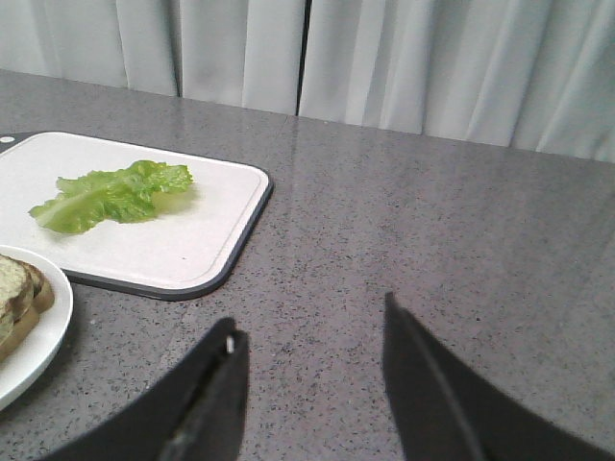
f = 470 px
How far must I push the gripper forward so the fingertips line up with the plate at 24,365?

156 mm

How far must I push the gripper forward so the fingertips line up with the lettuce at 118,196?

350 mm

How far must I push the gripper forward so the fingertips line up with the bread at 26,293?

191 mm

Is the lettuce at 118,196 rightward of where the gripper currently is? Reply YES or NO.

NO

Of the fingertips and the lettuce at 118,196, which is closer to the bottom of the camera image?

the fingertips

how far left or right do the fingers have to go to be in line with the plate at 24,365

left by 185 mm

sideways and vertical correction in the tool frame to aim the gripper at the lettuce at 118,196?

left by 190 mm / down by 73 mm

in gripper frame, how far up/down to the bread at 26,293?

down by 92 mm

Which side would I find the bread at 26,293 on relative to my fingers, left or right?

left

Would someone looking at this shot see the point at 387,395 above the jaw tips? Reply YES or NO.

NO

